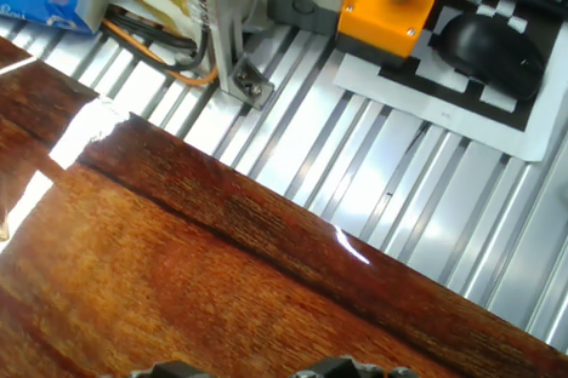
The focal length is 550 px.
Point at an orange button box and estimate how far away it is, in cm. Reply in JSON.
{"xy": [387, 19], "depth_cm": 48.5}
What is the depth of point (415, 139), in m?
0.528
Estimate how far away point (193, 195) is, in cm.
51.1
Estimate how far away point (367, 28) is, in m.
0.496
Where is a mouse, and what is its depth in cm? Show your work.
Location: (490, 44)
Opposite edges: (445, 27), (541, 75)
Size in the image = sqrt((541 - 445)**2 + (75 - 27)**2) = 107 px
Physical size ~ 10.1 cm
Depth = focal length * physical size / size in the image = 550 * 10.1 / 107 = 51.9 cm
